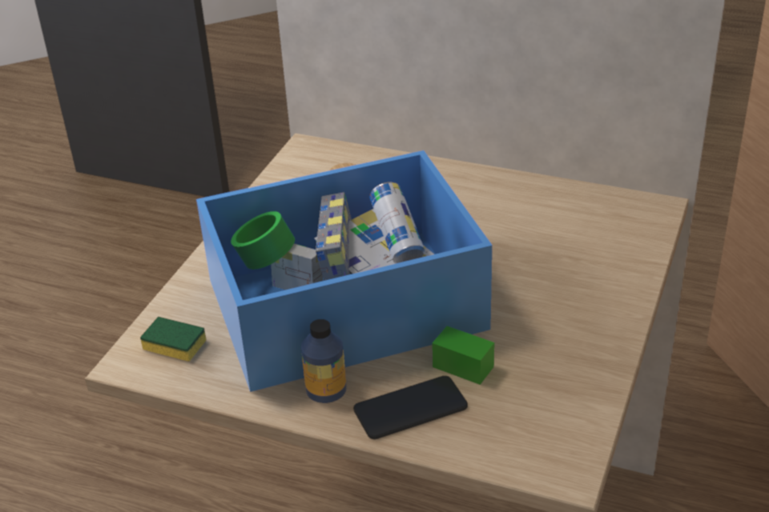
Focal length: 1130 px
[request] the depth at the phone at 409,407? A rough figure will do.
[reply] About 168 cm.
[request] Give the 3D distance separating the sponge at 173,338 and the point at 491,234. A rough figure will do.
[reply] About 60 cm.
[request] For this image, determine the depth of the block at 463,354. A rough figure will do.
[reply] About 171 cm.
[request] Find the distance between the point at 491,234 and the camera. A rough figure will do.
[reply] About 204 cm.
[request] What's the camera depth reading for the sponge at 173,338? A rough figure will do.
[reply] About 180 cm.
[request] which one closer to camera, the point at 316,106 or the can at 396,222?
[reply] The can at 396,222.
